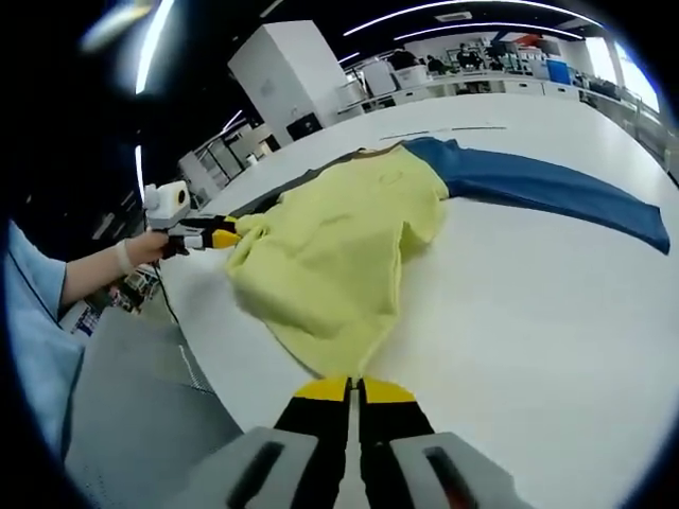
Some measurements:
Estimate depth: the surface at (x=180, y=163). about 402 centimeters
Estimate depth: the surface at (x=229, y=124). about 419 centimeters
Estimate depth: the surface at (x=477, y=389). about 9 centimeters
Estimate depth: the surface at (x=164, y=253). about 30 centimeters
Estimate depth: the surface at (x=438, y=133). about 36 centimeters
